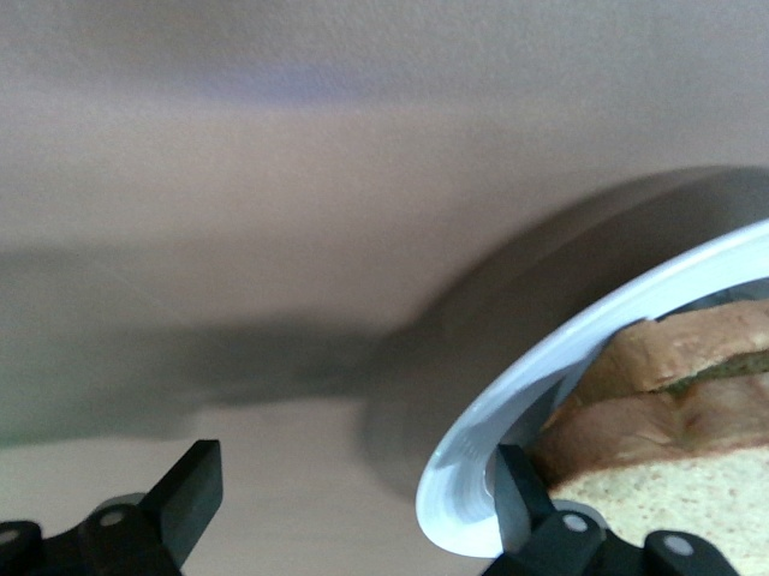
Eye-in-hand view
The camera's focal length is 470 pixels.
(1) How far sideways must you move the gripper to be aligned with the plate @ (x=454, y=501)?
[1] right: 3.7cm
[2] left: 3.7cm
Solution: [1]
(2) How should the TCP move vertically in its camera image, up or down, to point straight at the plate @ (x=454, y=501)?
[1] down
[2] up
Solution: [1]
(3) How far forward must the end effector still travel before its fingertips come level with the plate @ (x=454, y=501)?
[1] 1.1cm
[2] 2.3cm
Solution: [2]
